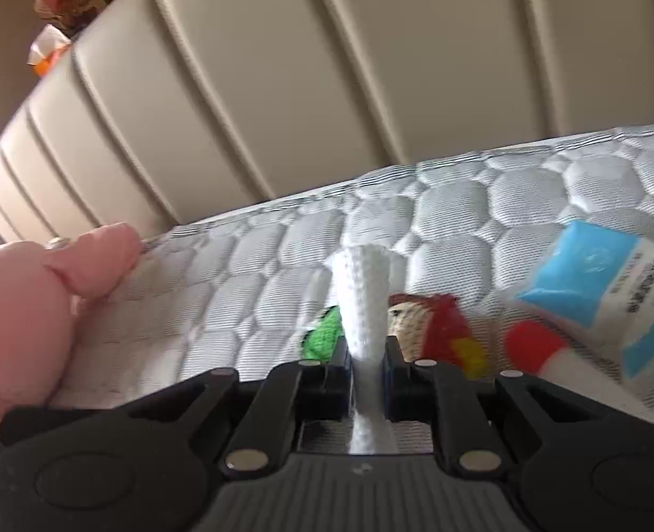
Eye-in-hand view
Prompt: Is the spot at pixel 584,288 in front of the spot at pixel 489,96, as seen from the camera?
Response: yes

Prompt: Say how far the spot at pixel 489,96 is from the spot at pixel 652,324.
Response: about 10.9 inches

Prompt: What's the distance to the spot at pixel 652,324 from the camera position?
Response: about 5.9 inches

